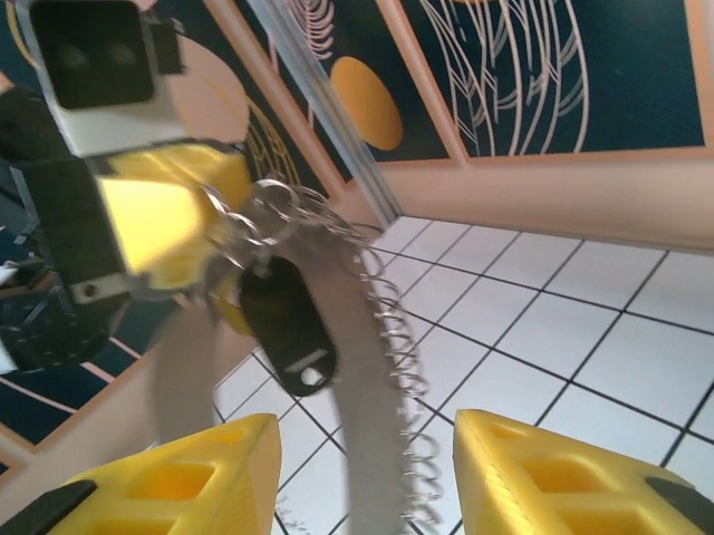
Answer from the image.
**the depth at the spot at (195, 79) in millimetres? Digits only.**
724

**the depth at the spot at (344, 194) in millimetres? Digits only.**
902

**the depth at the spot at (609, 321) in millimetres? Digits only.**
458

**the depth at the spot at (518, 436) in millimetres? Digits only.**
76

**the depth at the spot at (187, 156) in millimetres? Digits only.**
170

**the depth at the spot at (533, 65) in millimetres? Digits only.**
486

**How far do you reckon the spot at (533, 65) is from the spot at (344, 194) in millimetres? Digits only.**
477

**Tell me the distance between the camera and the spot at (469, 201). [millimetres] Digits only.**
741

